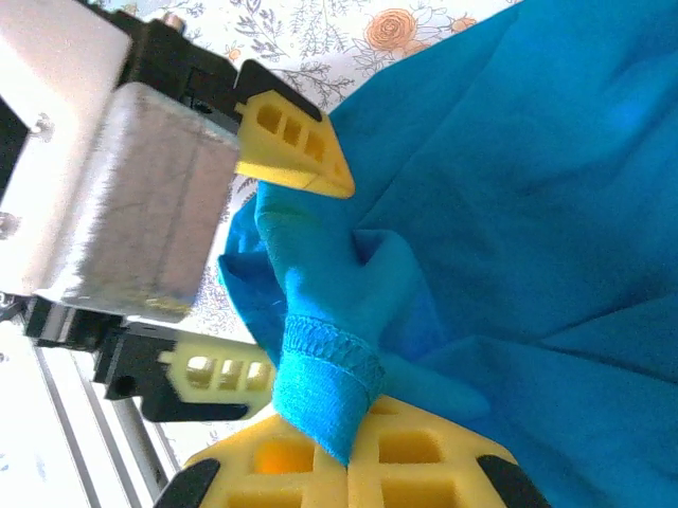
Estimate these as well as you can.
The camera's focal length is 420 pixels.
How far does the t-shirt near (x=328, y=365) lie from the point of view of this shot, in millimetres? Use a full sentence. In camera coordinates, the t-shirt near (x=328, y=365) has a depth of 71 millimetres.
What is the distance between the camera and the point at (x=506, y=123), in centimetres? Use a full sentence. The point at (x=506, y=123) sits 26.8 centimetres from the camera.
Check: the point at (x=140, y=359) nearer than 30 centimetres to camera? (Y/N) Y
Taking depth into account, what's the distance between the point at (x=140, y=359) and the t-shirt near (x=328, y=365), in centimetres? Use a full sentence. Measured in 3D, the distance from the point at (x=140, y=359) to the t-shirt near (x=328, y=365) is 8.6 centimetres.
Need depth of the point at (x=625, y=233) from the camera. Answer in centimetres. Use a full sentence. The point at (x=625, y=233) is at a depth of 23.3 centimetres.
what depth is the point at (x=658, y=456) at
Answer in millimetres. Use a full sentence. Relative to the camera, the point at (x=658, y=456) sits at a depth of 201 millimetres.
